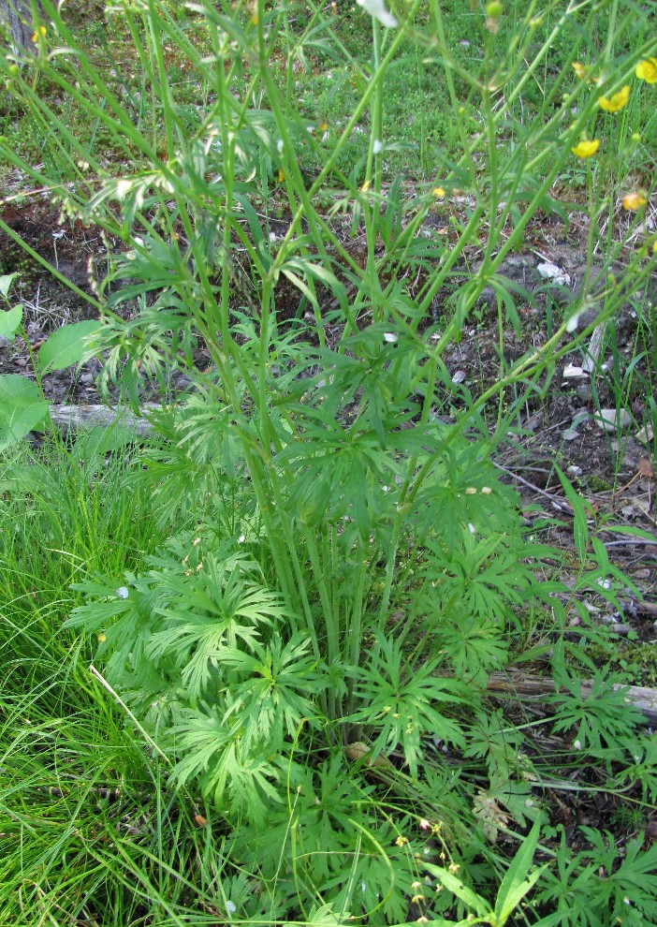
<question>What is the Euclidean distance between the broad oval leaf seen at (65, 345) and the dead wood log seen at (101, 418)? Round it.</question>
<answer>13 centimetres</answer>
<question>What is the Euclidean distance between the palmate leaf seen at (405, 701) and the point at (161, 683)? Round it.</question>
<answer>26 centimetres</answer>
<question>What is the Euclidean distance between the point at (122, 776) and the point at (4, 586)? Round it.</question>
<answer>28 centimetres</answer>
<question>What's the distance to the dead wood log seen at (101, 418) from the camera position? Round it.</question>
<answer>159 centimetres</answer>
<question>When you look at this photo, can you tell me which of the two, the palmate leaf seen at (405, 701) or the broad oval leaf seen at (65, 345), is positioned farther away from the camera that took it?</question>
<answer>the broad oval leaf</answer>
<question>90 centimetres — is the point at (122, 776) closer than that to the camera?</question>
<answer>no</answer>
